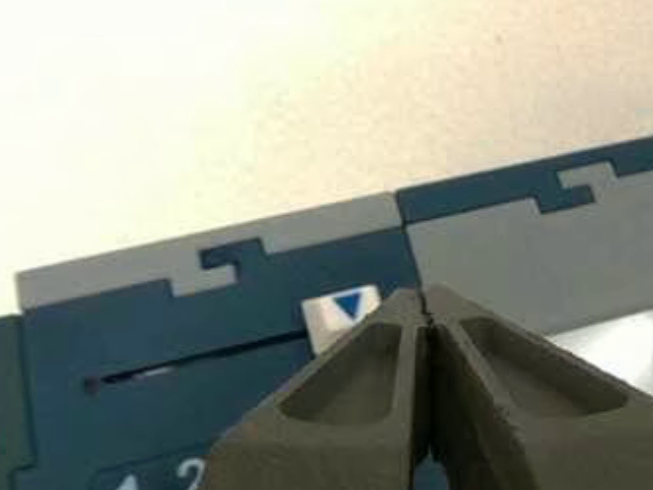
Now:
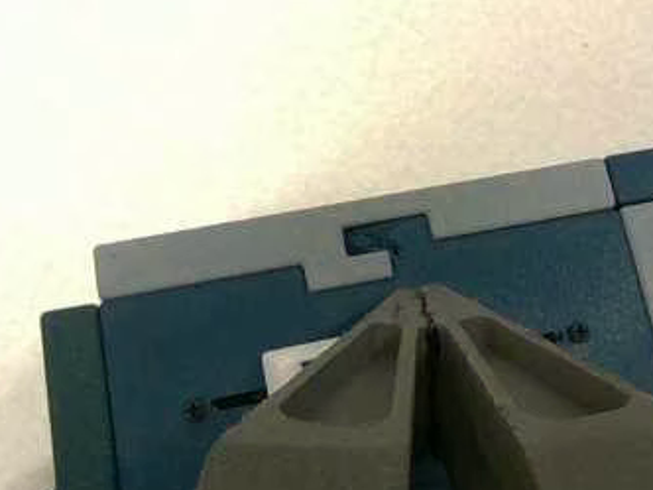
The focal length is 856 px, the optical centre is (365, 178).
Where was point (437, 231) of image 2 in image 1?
[269, 249]
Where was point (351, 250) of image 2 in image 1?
[205, 266]
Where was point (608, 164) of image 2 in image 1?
[396, 195]
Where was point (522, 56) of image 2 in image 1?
[380, 126]
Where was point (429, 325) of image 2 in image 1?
on the gripper
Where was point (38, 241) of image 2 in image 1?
out of view
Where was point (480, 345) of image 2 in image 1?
on the gripper
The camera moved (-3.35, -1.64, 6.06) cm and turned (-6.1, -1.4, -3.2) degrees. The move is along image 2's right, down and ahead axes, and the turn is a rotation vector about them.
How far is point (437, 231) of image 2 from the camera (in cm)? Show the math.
Match in image 1: (269, 249)
Lens distortion: small
Without the rotation = (269, 249) rotated by (6.1, 1.4, 3.2) degrees = (289, 153)
Shift in x = 289 - 437 = -148 px
Pixels from centre = 289 - 365 = -76 px
Depth = (focal length × move right - pixels from centre × move ahead) / shift = (856 × (-3.35) - (-76) × 6.06) / (-148) = (-2867.6 - (-460.56)) / (-148) = -2407.04 / (-148) = 16.3 cm
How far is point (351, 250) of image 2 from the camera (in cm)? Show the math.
Match in image 1: (205, 266)
Lens distortion: small
Without the rotation = (205, 266) rotated by (6.1, 1.4, 3.2) degrees = (225, 166)
Shift in x = 225 - 351 = -126 px
Pixels from centre = 225 - 365 = -140 px
Depth = (focal length × move right - pixels from centre × move ahead) / shift = (856 × (-3.35) - (-140) × 6.06) / (-126) = (-2867.6 - (-848.4)) / (-126) = -2019.2 / (-126) = 16.0 cm
